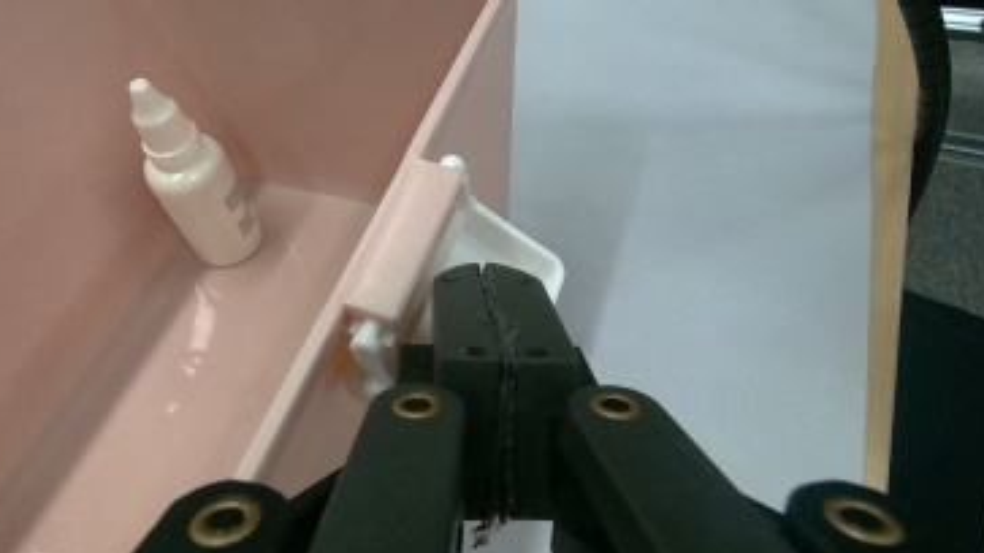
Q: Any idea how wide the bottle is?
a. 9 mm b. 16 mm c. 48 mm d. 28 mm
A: d
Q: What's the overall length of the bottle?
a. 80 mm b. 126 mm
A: a
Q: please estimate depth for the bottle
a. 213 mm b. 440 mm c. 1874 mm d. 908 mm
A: a
